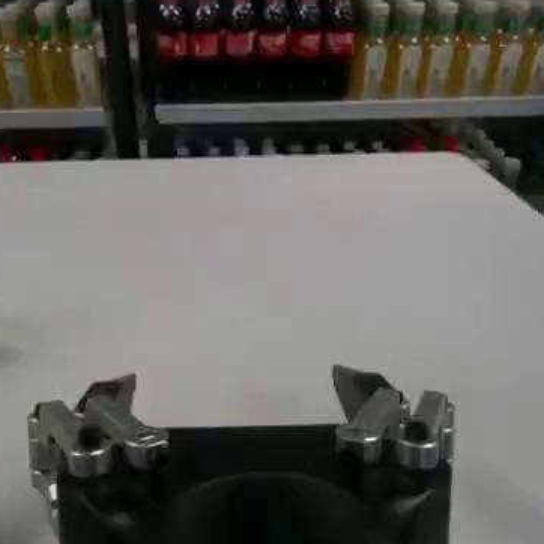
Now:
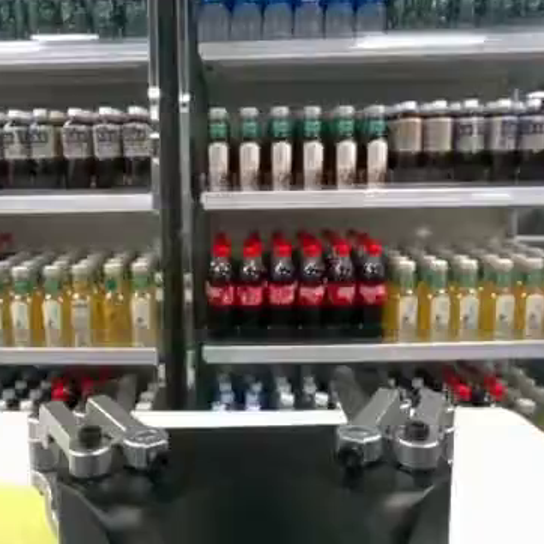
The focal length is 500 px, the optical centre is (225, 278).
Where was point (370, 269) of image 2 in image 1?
[339, 13]
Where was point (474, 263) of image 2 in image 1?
[454, 6]
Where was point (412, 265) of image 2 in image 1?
[386, 8]
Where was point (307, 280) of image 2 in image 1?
[267, 26]
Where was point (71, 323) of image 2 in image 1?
[6, 81]
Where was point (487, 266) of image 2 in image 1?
[468, 10]
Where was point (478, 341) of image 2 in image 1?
[445, 98]
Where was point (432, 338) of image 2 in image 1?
[397, 95]
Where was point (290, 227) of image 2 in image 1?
out of view
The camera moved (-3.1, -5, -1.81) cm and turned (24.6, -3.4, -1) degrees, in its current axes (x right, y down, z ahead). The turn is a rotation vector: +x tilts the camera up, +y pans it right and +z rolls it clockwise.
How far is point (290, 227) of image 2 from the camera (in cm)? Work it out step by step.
Match in image 1: out of view, so can't triangulate
Estimated depth ≈ 144.0 cm
